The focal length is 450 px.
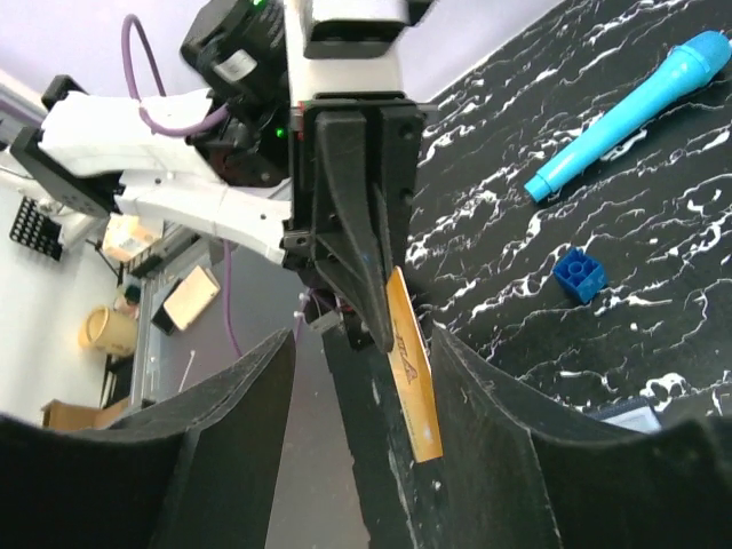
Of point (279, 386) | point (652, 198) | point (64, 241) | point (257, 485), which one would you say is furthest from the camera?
point (64, 241)

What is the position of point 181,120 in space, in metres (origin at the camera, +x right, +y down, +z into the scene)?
(-0.153, -0.131, 0.367)

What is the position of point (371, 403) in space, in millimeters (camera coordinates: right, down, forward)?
(6, 150, 544)

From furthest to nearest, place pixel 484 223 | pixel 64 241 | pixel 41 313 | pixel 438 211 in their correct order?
1. pixel 41 313
2. pixel 64 241
3. pixel 438 211
4. pixel 484 223

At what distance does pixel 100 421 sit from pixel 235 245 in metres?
1.835

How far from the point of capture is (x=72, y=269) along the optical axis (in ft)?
8.682

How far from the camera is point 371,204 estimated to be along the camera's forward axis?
240 millimetres

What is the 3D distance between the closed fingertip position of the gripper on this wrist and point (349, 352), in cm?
45.5

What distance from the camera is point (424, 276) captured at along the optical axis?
0.580 metres

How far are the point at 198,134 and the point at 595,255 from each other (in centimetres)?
39.8

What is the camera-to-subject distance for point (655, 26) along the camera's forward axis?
0.541 metres

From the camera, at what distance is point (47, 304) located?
2402mm

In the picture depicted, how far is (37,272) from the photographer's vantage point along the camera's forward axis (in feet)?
7.996

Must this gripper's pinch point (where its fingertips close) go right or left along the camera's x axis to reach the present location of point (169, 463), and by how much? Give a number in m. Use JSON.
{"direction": "left", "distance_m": 0.022}

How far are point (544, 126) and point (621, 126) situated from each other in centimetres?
10.8

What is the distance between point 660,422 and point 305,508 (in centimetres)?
38.9

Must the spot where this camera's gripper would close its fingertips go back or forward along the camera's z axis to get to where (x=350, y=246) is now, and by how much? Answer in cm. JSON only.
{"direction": "forward", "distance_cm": 10.0}

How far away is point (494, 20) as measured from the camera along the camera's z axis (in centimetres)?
69.7

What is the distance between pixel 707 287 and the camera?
393 mm

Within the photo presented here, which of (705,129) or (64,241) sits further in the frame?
(64,241)

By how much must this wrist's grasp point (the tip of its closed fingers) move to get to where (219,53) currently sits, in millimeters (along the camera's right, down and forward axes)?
(-84, -151, 109)

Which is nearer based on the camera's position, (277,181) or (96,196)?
(277,181)

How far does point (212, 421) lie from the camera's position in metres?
0.073

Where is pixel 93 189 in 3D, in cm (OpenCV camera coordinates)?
(-28.5, -9.4, 46.4)

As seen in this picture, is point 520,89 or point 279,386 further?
point 520,89

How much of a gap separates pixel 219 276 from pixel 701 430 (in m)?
0.891

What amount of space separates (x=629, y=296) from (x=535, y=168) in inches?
7.97
